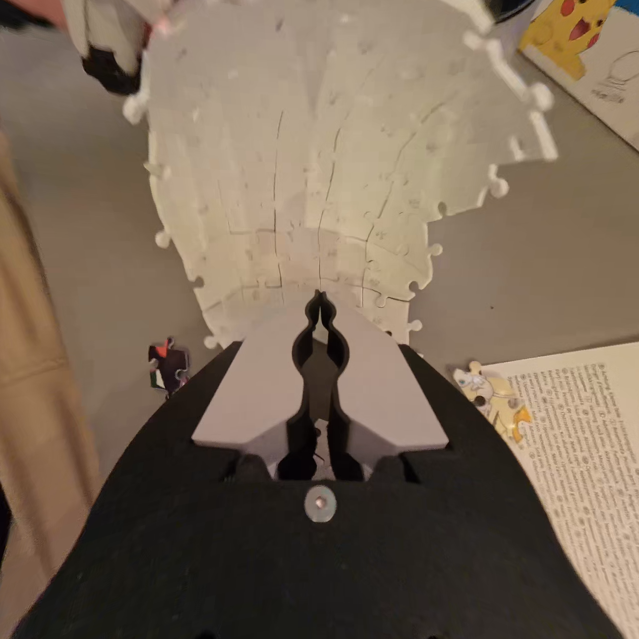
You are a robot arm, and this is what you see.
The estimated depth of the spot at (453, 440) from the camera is 6.5 cm.
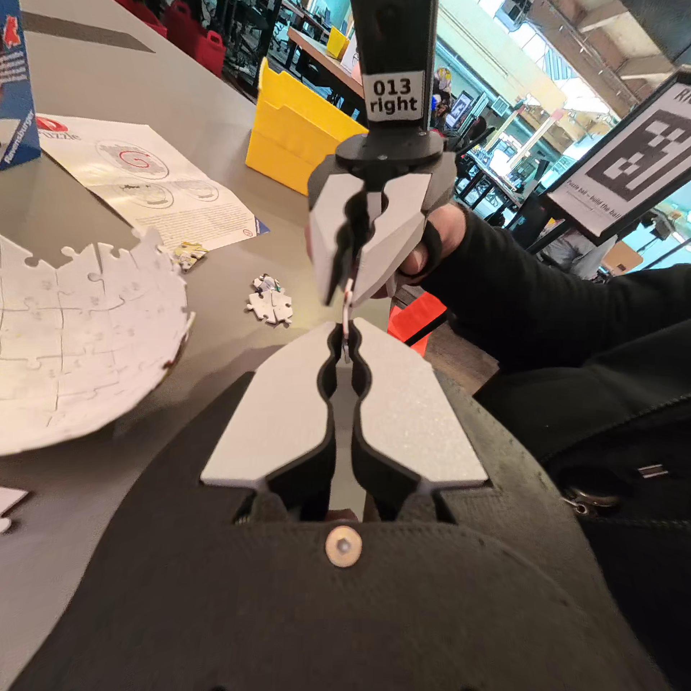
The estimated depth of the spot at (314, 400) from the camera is 8.3 cm.
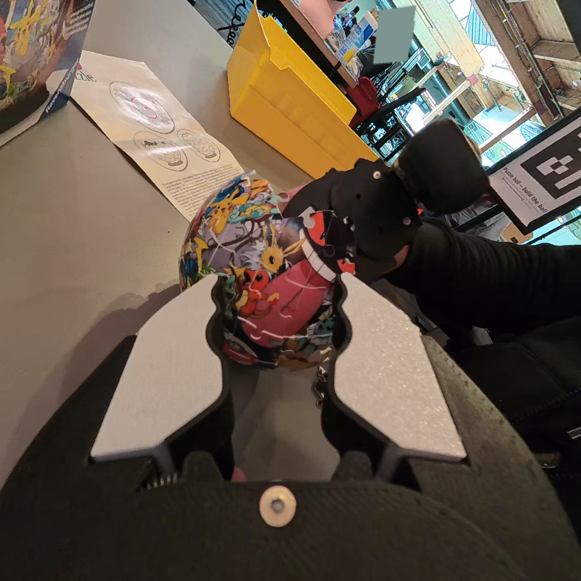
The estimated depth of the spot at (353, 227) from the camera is 22.6 cm.
